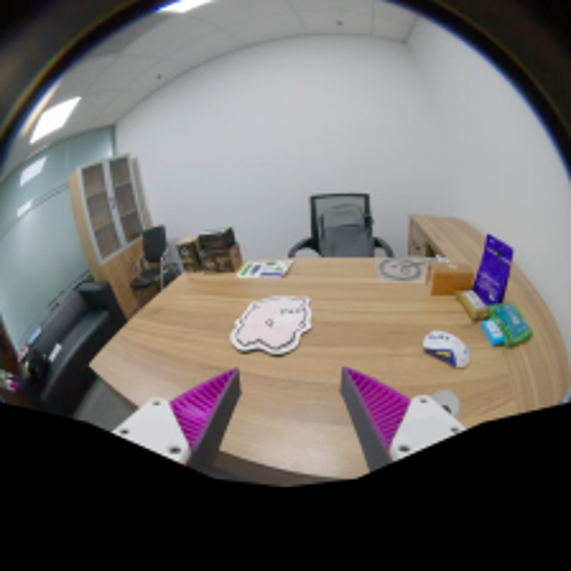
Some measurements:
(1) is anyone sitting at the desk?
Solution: No, nobody is sitting there.
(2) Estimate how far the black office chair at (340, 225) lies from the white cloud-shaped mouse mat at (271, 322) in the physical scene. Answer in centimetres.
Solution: Roughly 98 centimetres
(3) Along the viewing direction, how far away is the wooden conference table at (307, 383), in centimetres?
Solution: Roughly 39 centimetres
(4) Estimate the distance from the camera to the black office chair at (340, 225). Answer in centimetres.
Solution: Roughly 134 centimetres
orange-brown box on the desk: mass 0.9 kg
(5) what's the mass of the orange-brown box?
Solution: 0.9 kg
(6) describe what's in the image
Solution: A fisheye view of an office with a wooden desk holding a pale cloud-shaped mat, small boxes and a purple upright card, with office chairs, a glass-door cabinet and a dark sofa around it.
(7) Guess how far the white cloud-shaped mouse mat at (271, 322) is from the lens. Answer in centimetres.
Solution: Roughly 56 centimetres
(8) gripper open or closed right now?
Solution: The gripper is open.
